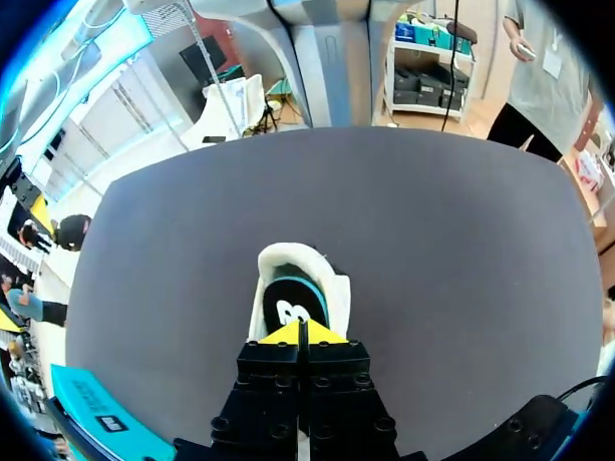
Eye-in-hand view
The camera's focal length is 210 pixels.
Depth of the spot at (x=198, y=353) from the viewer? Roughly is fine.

About 24 cm from the camera.

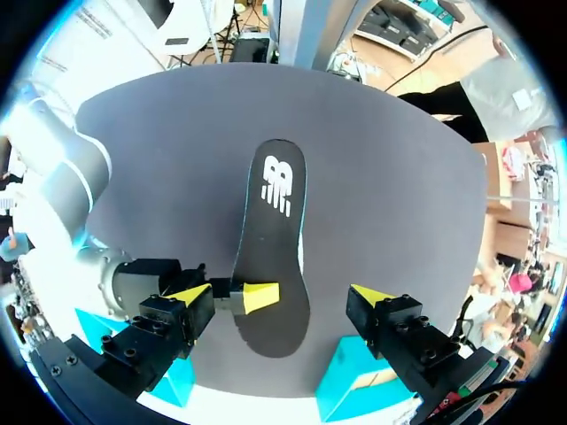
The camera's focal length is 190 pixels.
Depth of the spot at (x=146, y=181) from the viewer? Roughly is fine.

About 34 cm from the camera.

